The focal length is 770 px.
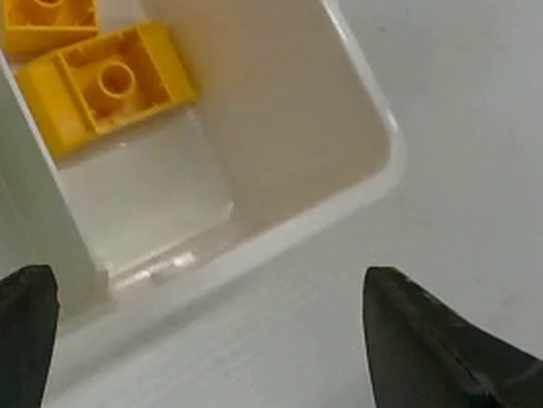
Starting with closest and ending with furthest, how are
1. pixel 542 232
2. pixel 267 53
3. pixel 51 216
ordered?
pixel 51 216 < pixel 267 53 < pixel 542 232

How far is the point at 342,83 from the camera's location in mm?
226

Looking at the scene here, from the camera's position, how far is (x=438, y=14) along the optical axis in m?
0.364

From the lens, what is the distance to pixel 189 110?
0.296 m

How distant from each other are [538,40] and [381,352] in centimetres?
29.8

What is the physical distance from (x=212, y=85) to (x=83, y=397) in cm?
11.9

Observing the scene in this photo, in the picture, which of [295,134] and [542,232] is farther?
[542,232]

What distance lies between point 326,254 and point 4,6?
0.503 ft

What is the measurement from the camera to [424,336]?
0.106 m

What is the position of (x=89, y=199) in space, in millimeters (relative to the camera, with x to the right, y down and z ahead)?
(-65, -2, 272)

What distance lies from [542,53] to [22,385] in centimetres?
33.4

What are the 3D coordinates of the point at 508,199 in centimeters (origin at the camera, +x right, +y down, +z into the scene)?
(11.1, -0.2, 36.1)

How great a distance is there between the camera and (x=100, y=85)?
0.843 feet

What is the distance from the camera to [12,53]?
25.9 centimetres

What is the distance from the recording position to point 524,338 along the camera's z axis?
0.349 meters

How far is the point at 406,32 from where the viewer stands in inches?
13.95

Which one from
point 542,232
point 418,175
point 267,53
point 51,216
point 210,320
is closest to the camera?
point 51,216

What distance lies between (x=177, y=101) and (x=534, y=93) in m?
0.199

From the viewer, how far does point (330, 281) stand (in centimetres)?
31.2

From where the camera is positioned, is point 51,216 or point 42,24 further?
point 42,24

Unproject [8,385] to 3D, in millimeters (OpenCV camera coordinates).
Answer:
(-41, 29, 119)

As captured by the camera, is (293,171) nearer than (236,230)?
Yes

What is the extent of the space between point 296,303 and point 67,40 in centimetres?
13.1
